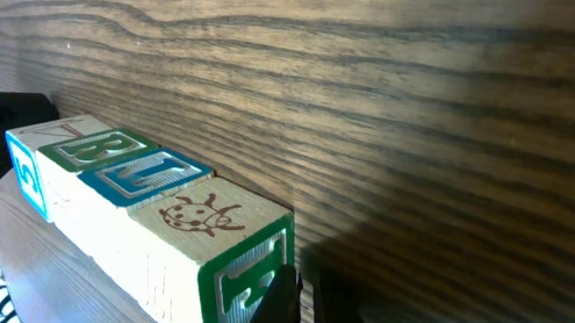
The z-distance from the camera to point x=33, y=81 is 0.214 meters.
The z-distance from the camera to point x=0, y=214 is 0.408 meters.
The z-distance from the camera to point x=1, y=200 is 0.381 meters.
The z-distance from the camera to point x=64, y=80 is 0.181 meters.
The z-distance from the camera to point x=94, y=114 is 0.168 meters.
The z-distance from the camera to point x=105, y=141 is 0.139 meters.
